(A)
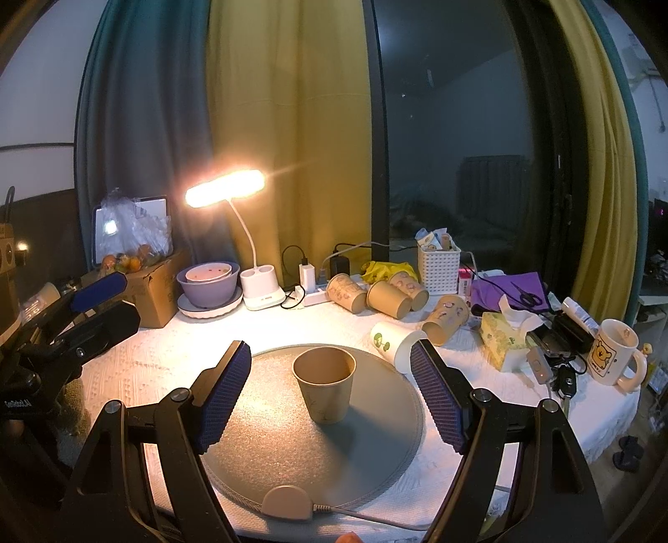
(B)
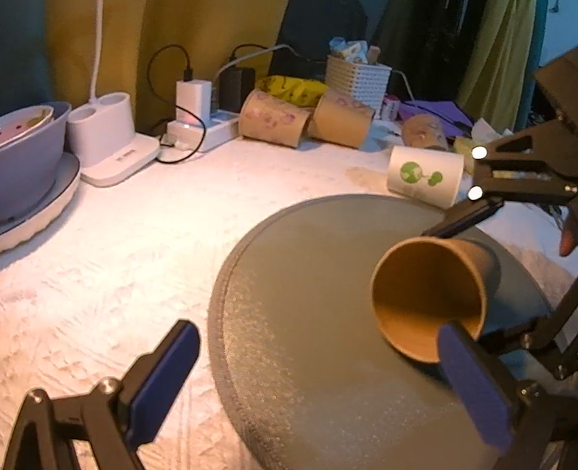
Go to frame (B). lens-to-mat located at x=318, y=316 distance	189 millimeters.
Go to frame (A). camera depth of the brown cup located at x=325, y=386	249 millimeters.
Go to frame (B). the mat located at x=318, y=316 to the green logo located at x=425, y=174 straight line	202 millimeters.
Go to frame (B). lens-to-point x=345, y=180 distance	347 millimeters.
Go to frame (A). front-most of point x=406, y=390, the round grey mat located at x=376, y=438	The round grey mat located at x=376, y=438.
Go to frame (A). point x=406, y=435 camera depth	256 millimeters.
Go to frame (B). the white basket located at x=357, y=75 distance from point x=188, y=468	565 millimeters.
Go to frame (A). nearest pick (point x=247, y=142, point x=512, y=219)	Point x=247, y=142.
